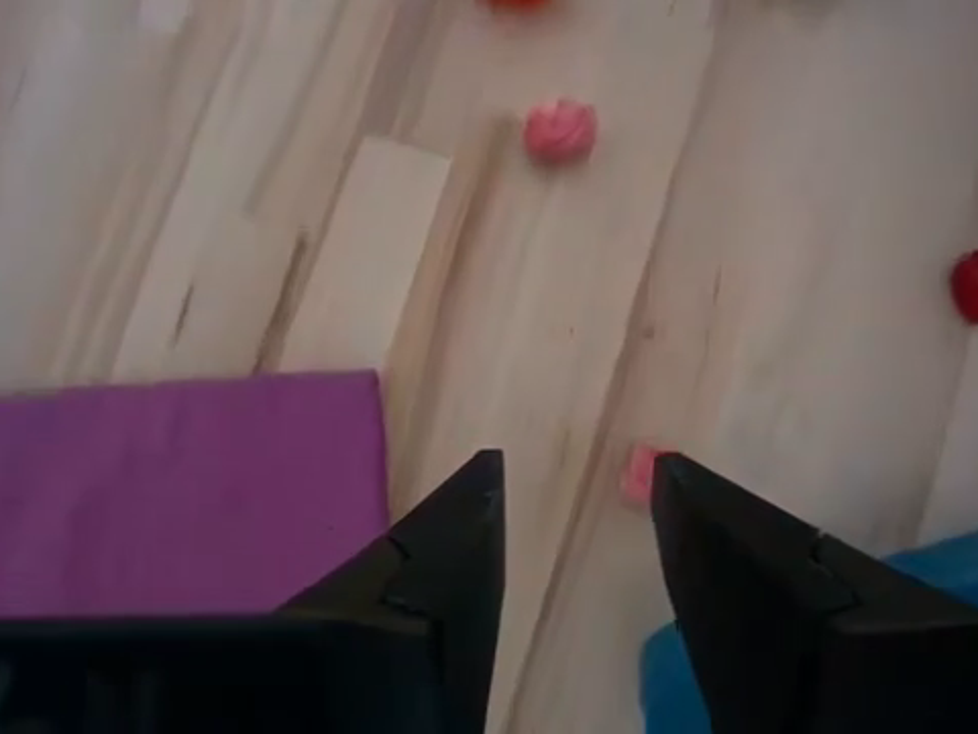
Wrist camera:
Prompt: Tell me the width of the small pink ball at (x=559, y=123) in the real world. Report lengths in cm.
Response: roughly 3.0 centimetres

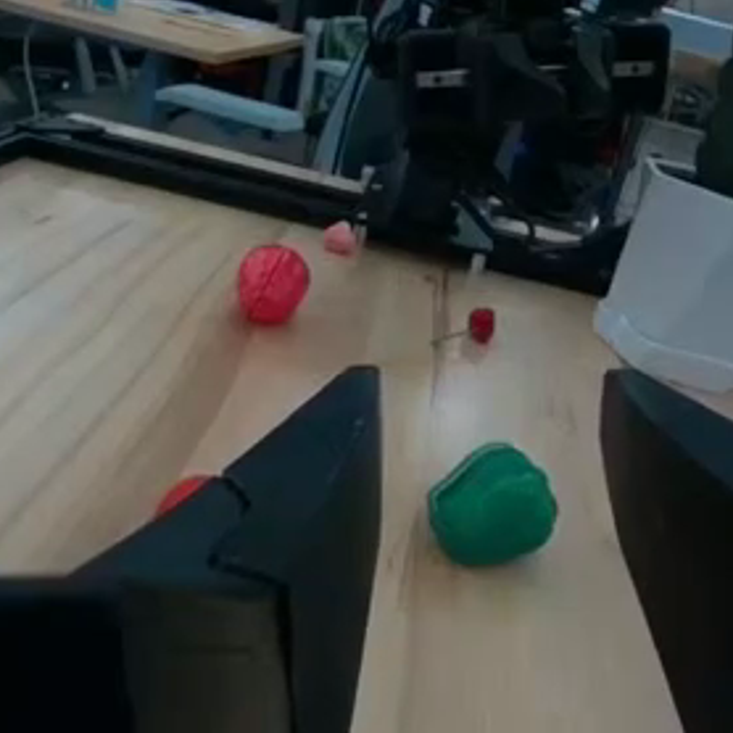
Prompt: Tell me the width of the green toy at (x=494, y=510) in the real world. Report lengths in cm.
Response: roughly 5.6 centimetres

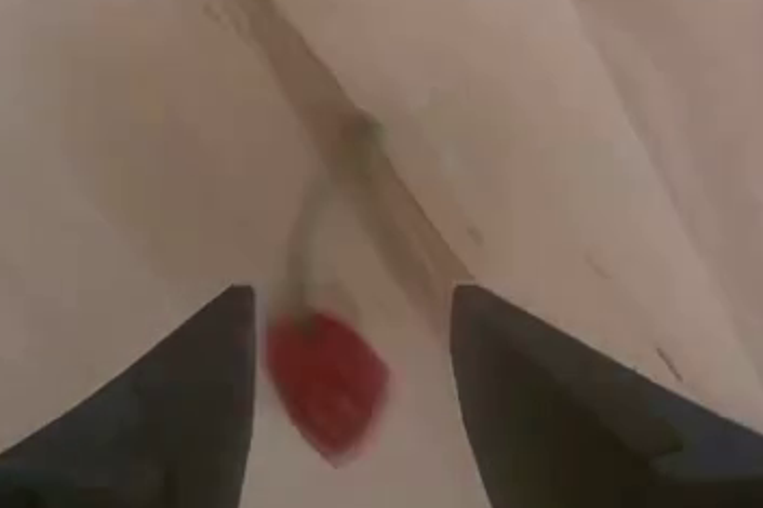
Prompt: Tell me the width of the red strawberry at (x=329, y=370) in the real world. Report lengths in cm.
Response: roughly 2.7 centimetres

